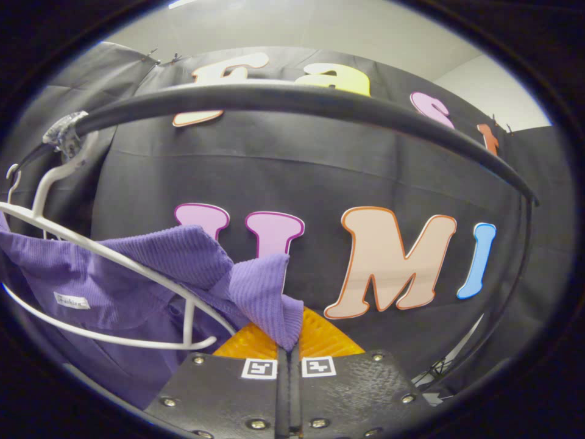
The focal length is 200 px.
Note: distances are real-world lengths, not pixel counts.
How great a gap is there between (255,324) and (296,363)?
4.3 centimetres

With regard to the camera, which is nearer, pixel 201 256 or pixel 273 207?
pixel 201 256

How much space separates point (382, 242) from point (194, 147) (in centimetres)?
52.3

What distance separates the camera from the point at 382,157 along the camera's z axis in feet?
1.353

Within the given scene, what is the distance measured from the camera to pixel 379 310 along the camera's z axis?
412 mm

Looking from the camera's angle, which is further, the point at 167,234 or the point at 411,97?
the point at 411,97

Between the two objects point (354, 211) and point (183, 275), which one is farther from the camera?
point (354, 211)

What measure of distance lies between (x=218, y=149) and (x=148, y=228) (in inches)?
11.73

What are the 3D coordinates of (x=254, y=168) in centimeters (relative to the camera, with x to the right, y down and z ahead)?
(-8.5, -13.1, 42.1)

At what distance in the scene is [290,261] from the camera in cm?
41.6

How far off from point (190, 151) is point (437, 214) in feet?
2.157

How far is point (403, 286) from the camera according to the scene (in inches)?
15.91

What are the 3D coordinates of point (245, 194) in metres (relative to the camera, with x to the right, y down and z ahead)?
(-0.103, -0.064, 0.422)

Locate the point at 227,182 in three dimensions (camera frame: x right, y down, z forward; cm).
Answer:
(-14.8, -9.9, 42.3)

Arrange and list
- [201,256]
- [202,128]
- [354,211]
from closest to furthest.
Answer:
[201,256] < [354,211] < [202,128]

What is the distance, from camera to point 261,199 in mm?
420

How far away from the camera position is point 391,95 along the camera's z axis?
1.441ft

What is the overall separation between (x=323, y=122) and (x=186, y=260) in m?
0.469

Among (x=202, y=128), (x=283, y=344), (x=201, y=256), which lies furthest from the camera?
(x=202, y=128)

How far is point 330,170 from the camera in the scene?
410 millimetres

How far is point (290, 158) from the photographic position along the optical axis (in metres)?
0.417

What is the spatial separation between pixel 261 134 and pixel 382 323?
25.15 inches

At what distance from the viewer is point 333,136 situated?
0.421 m
